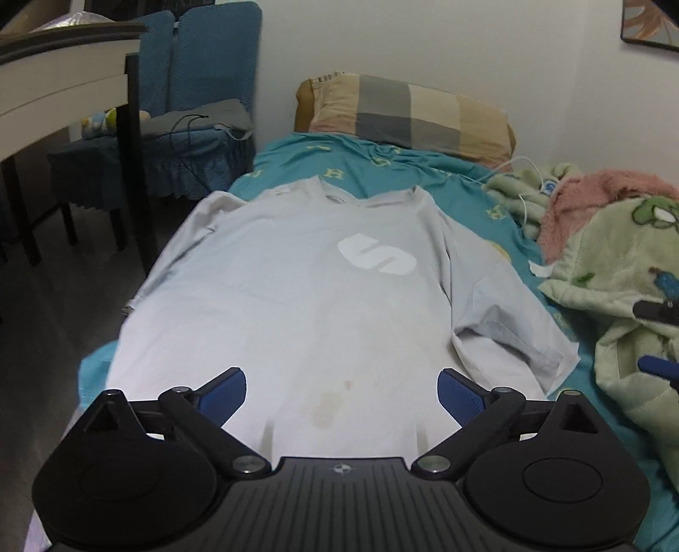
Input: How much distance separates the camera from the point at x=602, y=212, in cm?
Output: 40.3 cm or so.
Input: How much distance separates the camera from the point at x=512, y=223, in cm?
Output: 61.0 cm or so.
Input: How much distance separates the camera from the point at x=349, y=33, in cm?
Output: 88.4 cm or so.
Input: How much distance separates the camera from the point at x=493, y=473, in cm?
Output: 5.3 cm or so.
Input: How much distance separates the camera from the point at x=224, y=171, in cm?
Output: 92.3 cm or so.
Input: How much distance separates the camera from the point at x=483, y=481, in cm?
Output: 5.1 cm or so.
